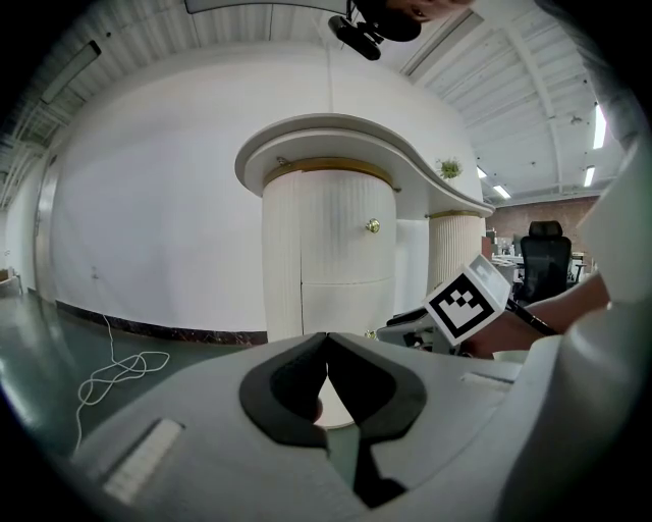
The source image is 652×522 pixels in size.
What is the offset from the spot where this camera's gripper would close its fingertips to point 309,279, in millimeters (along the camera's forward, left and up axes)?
(184, 36, 16)

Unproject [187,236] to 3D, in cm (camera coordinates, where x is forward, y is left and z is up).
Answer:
(65.1, 71.7, 12.9)

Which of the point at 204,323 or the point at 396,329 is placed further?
the point at 204,323

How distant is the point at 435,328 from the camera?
156 millimetres

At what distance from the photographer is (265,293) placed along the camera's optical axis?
14.63 inches

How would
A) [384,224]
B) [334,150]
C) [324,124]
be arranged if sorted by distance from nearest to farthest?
[324,124]
[334,150]
[384,224]

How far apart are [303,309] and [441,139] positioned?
6.314ft

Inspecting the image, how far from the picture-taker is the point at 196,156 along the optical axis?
621 mm

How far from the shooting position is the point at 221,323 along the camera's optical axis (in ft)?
2.37

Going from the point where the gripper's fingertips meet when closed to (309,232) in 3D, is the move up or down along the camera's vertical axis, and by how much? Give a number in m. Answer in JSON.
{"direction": "up", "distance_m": 0.105}

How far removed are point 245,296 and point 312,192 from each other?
691 mm

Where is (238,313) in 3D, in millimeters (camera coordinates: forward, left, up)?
(744, 458, -287)

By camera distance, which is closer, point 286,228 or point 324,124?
point 324,124

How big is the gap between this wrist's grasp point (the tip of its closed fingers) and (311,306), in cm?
19.3

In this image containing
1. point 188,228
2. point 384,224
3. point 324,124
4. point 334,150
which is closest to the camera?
point 324,124

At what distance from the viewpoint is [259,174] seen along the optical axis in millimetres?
335

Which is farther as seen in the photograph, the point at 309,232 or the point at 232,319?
the point at 232,319

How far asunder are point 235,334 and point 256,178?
2.650ft

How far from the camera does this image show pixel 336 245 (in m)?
0.28

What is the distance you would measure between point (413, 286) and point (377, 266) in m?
0.88

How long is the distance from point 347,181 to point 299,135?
0.12 metres

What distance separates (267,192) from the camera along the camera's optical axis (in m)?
0.34

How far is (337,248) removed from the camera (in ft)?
0.93

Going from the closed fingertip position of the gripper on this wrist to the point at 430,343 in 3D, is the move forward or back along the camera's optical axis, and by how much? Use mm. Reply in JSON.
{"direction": "forward", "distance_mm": 60}

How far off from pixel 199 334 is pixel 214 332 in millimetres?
105

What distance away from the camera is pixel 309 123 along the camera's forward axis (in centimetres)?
19.5

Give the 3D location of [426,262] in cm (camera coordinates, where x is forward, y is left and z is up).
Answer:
(101.0, -75.4, -1.6)
